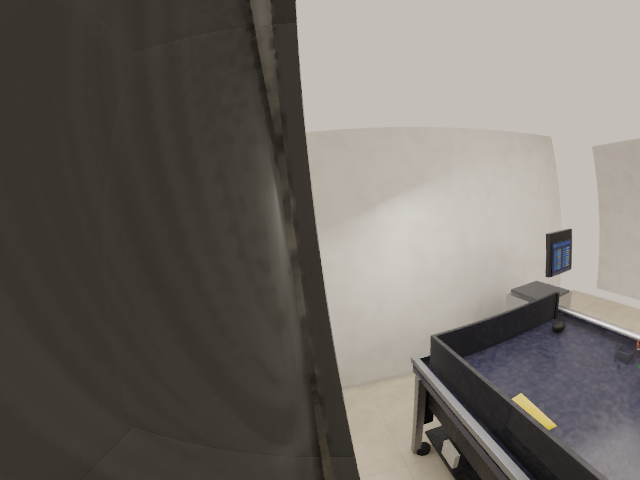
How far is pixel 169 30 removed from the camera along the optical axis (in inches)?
5.68

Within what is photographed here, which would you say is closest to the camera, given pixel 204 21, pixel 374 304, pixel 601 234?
pixel 204 21

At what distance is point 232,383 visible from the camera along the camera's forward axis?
0.225 m

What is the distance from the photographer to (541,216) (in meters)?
3.157

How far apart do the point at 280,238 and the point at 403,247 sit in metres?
1.872

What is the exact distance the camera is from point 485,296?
10.298ft

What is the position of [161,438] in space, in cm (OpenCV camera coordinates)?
(-7.5, 9.4, 9.2)

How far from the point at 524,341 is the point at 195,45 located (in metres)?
2.618

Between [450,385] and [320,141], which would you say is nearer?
[450,385]

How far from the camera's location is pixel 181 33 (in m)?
0.169

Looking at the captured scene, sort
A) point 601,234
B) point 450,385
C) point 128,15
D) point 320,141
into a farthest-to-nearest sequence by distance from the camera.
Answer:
point 601,234, point 320,141, point 450,385, point 128,15

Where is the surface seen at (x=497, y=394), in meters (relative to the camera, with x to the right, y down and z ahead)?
(0.874, 0.761, 1.018)

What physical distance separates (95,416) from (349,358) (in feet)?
10.691

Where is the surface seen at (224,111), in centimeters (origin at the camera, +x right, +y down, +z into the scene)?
(-13.4, -18.1, 34.5)

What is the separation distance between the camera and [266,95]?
1.628 metres

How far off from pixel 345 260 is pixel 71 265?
2.867 m

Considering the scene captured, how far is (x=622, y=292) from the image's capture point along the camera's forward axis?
3.039m

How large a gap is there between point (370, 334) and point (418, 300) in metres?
0.683

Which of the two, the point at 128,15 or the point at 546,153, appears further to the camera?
the point at 546,153

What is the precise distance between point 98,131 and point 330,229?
2.785m

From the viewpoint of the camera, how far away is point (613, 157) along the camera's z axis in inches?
117.59

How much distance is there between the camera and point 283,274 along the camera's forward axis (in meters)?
1.294
